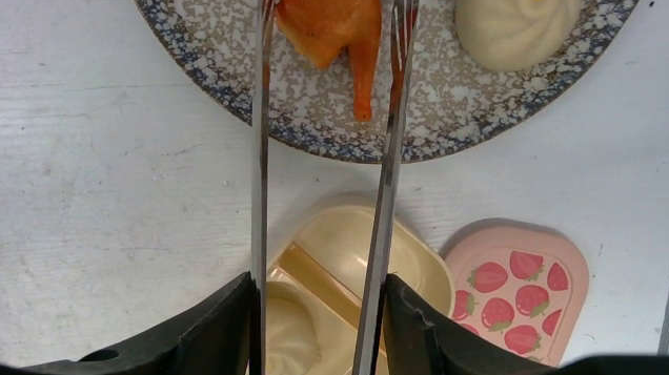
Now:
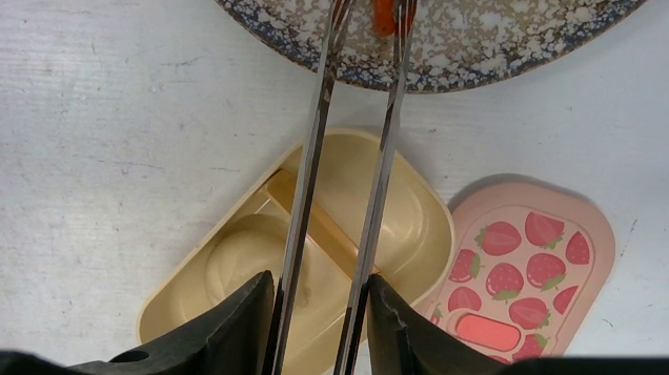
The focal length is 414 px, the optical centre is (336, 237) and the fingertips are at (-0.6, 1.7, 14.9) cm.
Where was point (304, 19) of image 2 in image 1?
[295, 106]
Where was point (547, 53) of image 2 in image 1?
[512, 118]
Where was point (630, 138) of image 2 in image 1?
[588, 177]
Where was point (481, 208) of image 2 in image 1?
[469, 253]
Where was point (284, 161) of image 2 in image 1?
[295, 238]
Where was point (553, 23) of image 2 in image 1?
[514, 92]
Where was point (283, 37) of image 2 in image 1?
[279, 125]
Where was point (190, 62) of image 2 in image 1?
[189, 150]
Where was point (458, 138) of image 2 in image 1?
[441, 192]
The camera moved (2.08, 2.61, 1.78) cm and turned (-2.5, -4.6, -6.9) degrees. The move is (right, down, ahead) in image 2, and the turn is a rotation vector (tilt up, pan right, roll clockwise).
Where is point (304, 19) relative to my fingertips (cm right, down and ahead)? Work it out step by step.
In image 1: (295, 106)
Lens distortion: small
Corrected for the turn = (295, 106) rotated by (2.5, 4.6, 6.9) degrees = (345, 84)
Disparity in y = 84 - 19 = 65 px
Pixels from centre = 84 - 237 = -153 px
Depth = (focal length * move down - pixels from centre * move ahead) / disparity = (414 * 2.61 - (-153) * 1.78) / 65 = (1080.54 - (-272.34)) / 65 = 1352.88 / 65 = 20.8 cm
Right of the camera = (x - centre x) * depth / focal length = (304 - 336) * 20.8 / 414 = -1.6 cm
Down from the camera = (y - centre y) * depth / focal length = (19 - 237) * 20.8 / 414 = -11.0 cm
From the fingertips = (right, down, depth) - fingertips = (-1.6, -11.0, 20.8) - (-0.6, 1.7, 14.9) = (-1.0, -12.7, 5.9) cm
Between the fingers? no
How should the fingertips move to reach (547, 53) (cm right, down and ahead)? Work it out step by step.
In image 1: (512, 118)
Lens distortion: small
Corrected for the turn = (512, 118) rotated by (2.5, 4.6, 6.9) degrees = (570, 118)
Disparity in y = 118 - 53 = 65 px
Pixels from centre = 118 - 237 = -119 px
Depth = (focal length * move down - pixels from centre * move ahead) / disparity = (414 * 2.61 - (-119) * 1.78) / 65 = (1080.54 - (-211.82)) / 65 = 1292.36 / 65 = 19.9 cm
Right of the camera ≈ 10.3 cm
Down from the camera ≈ -9.0 cm
From the fingertips = (right, down, depth) - fingertips = (10.3, -9.0, 19.9) - (-0.6, 1.7, 14.9) = (10.9, -10.7, 5.0) cm
Between the fingers? no
